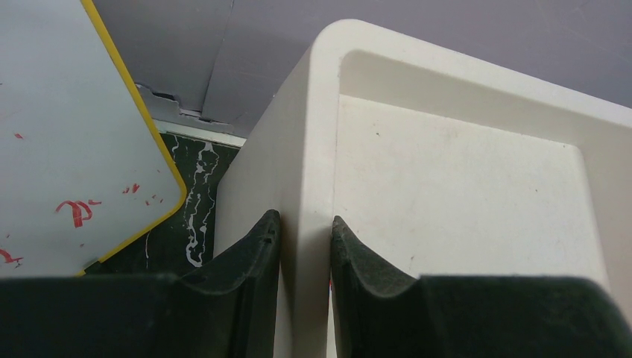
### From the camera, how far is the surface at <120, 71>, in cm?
23.5 cm

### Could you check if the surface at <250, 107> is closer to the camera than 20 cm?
no

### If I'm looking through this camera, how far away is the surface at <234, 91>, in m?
0.350 m

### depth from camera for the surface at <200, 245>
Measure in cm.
36.6 cm

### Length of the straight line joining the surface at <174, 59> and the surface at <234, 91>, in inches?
2.6 in

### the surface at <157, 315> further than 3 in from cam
no

